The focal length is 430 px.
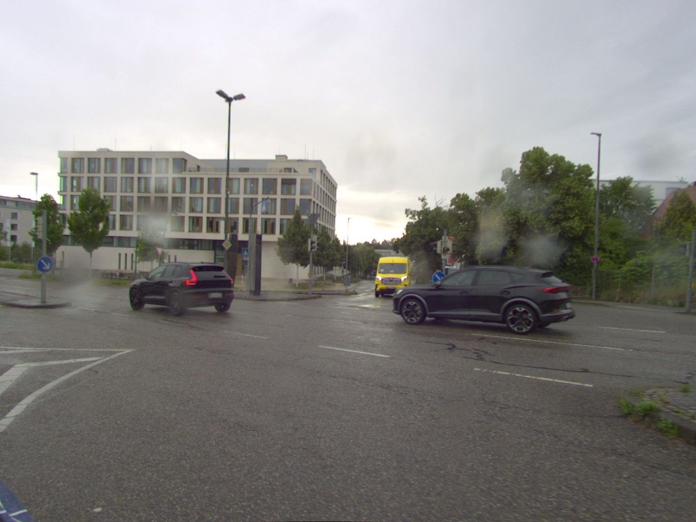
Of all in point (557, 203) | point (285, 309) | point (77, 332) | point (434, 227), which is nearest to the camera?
point (77, 332)

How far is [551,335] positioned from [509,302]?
1.05 metres

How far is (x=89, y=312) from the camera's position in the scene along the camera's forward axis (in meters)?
14.2

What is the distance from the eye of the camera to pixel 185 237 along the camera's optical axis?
73.7m

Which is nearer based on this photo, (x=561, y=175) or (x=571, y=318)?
(x=571, y=318)

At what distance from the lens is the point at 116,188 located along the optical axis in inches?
2950

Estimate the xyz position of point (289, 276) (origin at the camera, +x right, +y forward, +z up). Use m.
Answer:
(-9.96, 72.57, -2.48)

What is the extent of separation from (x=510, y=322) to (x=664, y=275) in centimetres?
1950

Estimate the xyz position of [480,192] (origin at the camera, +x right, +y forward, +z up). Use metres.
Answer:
(15.45, 51.66, 7.74)

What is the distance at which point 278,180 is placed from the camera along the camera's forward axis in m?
72.0

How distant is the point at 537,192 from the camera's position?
33668mm

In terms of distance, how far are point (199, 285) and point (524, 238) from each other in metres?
27.2

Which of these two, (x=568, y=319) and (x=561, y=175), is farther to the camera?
(x=561, y=175)

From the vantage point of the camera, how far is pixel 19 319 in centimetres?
1204

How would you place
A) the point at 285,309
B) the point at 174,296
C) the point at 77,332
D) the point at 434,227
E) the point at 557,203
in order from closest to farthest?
the point at 77,332, the point at 174,296, the point at 285,309, the point at 557,203, the point at 434,227

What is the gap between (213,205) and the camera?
7347 cm

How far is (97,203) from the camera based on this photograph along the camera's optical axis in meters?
36.8

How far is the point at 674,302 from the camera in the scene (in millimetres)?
21485

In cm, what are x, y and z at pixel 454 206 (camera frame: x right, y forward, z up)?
(1235, 5143, 615)

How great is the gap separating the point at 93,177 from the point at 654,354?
283ft

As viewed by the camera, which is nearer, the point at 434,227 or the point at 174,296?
the point at 174,296

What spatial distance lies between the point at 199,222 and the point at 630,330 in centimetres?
7137

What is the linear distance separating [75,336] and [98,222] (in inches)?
1272
